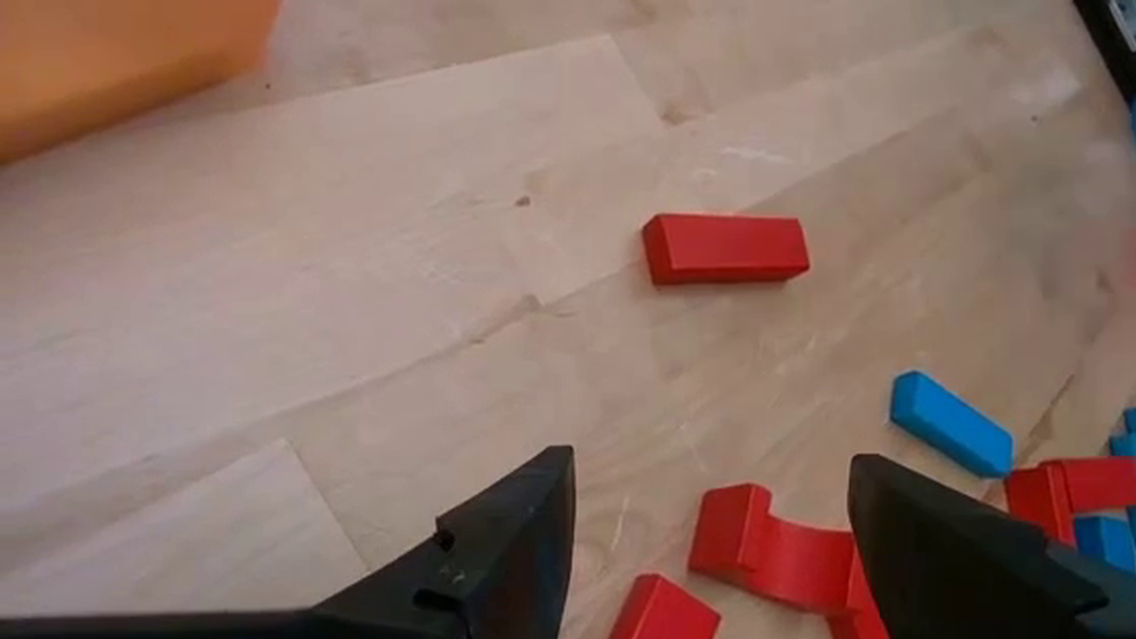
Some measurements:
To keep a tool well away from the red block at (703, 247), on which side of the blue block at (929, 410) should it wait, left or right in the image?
right
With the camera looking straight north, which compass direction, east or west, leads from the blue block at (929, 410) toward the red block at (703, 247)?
west
